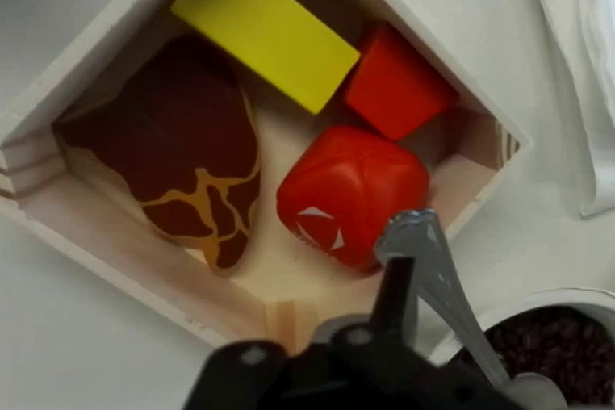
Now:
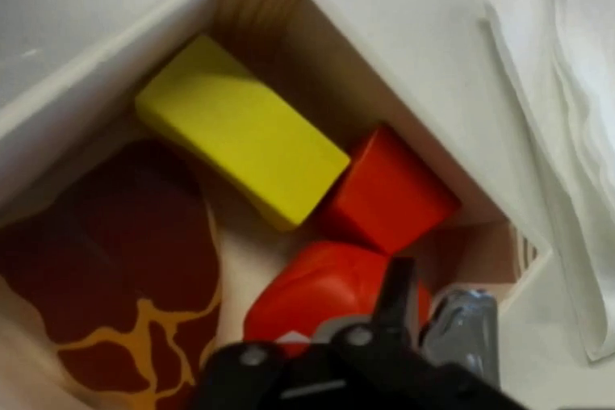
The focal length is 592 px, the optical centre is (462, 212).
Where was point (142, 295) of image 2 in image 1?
[198, 165]
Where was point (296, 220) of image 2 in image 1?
[314, 110]
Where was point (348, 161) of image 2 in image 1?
[358, 55]
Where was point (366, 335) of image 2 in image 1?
on the gripper
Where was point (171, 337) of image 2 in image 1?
[224, 197]
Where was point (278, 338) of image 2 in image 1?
[302, 212]
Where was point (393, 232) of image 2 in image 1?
[396, 122]
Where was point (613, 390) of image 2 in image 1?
[600, 240]
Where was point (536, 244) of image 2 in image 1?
[518, 138]
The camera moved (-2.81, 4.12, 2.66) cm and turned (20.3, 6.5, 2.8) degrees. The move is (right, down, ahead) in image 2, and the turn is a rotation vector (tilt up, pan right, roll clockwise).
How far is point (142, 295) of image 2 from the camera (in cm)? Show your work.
Match in image 1: (198, 165)
Lens distortion: small
Corrected for the turn = (198, 165) rotated by (-20.3, -6.5, -2.8) degrees = (102, 400)
Parallax in y = 400 - 295 = 105 px
Pixels from centre = 400 - 212 = 188 px
Depth = (focal length × move down - pixels from centre × move ahead) / parallax = (592 × 4.12 - 188 × 2.66) / 105 = (2439.04 - 500.08) / 105 = 1938.96 / 105 = 18.5 cm
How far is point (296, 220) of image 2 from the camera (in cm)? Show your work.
Match in image 1: (314, 110)
Lens distortion: small
Corrected for the turn = (314, 110) rotated by (-20.3, -6.5, -2.8) degrees = (239, 332)
Parallax in y = 332 - 220 = 112 px
Pixels from centre = 332 - 212 = 120 px
Depth = (focal length × move down - pixels from centre × move ahead) / parallax = (592 × 4.12 - 120 × 2.66) / 112 = (2439.04 - 319.2) / 112 = 2119.84 / 112 = 18.9 cm
